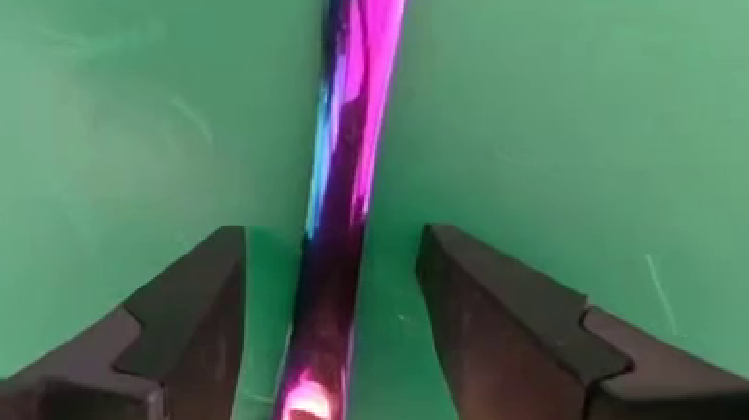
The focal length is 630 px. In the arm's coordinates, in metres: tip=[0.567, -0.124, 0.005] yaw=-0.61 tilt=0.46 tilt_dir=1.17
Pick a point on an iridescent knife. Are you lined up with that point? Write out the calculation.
Iridescent knife: pixel (357, 84)
Spot straight below the gripper: (347, 256)
Error right in the picture ≈ 0.001 m
Error up in the picture ≈ 0.028 m
Picture right, in the arm's axes = (cos(yaw), sin(yaw)) = (cos(-0.61), sin(-0.61)) = (0.820, -0.573)
Picture up, in the arm's axes = (-sin(yaw), cos(yaw)) = (0.573, 0.820)
Move = error right * picture right + error up * picture up = 0.001 * (0.820, -0.573) + 0.028 * (0.573, 0.820) = (0.017, 0.022) m
Target = tip + move = (0.567, -0.124) + (0.017, 0.022) = (0.584, -0.102) m
Length of the move = sqrt(0.017^2 + 0.022^2) = 0.028 m
Lined up (within 0.02 m)? 0.028 >= 0.02, so no
